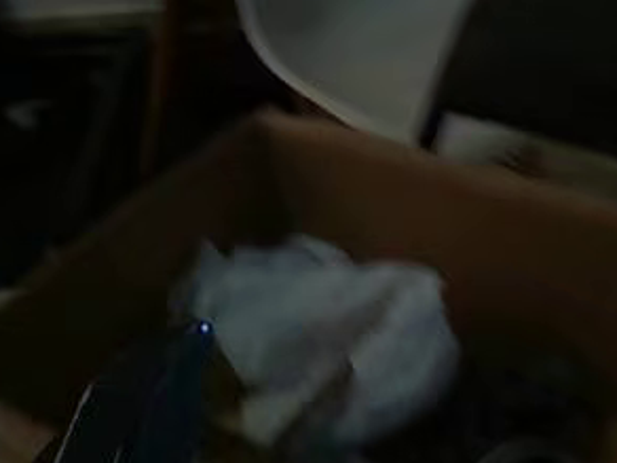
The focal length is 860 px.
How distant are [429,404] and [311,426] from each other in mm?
75

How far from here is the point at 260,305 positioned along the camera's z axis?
580mm

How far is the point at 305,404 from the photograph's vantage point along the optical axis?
54.0cm

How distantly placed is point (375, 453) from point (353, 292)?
102 millimetres

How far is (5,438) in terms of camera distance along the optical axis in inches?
18.40

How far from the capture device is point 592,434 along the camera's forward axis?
544mm

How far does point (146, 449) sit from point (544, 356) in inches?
20.67

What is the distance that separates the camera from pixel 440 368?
0.53 metres

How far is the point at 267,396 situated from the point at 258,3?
2.143 feet

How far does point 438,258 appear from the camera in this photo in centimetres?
59.6

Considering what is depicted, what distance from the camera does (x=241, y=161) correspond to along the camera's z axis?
0.66 metres

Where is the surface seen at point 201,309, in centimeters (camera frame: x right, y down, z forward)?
(-7.3, 5.4, 60.6)

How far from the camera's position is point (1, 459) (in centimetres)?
48.8

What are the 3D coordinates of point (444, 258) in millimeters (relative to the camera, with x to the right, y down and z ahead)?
(95, 18, 592)

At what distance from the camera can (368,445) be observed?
0.54 meters

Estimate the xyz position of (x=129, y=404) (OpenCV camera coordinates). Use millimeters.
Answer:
(-17, 17, 86)
